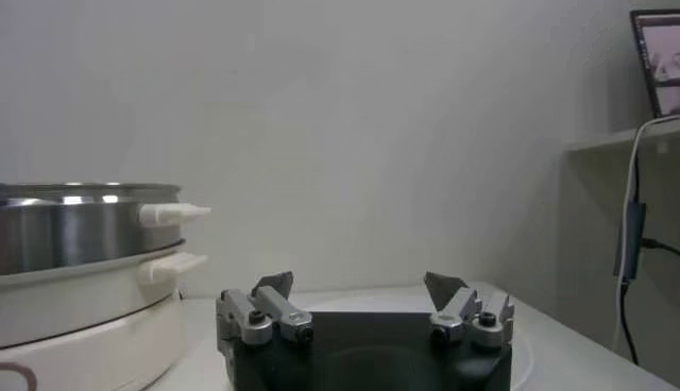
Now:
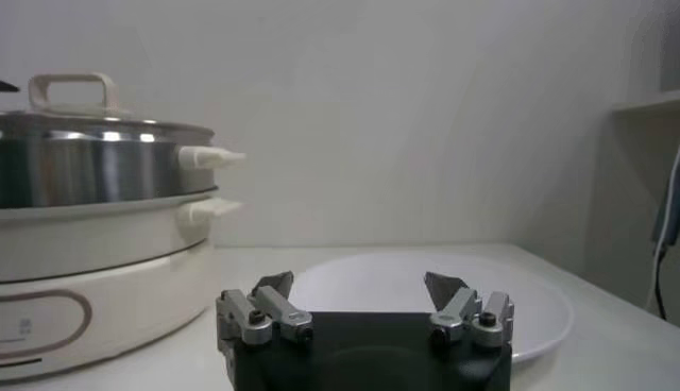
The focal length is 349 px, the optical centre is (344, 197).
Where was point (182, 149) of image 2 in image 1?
[143, 207]
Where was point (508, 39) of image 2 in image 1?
[467, 89]
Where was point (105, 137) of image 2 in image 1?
[65, 201]
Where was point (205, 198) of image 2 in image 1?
[170, 253]
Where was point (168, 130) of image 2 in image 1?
[131, 190]
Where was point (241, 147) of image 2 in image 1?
[215, 196]
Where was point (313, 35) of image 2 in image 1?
[284, 89]
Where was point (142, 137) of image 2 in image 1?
[105, 199]
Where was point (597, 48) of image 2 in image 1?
[548, 95]
